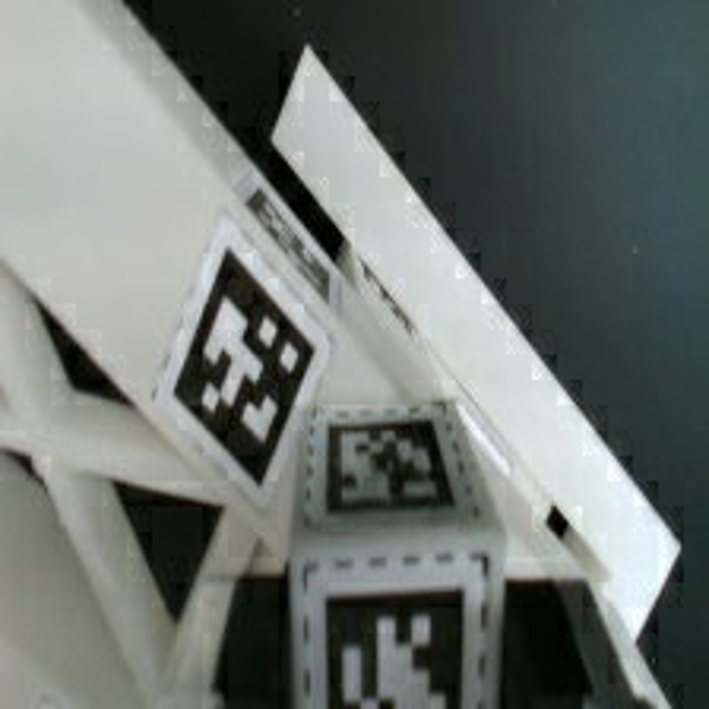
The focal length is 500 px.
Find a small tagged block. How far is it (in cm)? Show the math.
Pixel: (397, 555)
Opposite edges: (292, 557), (501, 557)
Span in pixels = 501 - 292 = 209 px
Real span: about 2.8 cm
Depth = focal length * real span / span in pixels = 500 * 2.8 / 209 = 6.7 cm
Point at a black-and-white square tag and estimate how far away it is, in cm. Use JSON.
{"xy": [245, 356], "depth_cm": 9.6}
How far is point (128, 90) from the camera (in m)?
0.089
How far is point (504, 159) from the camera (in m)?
0.189
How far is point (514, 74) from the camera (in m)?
0.184
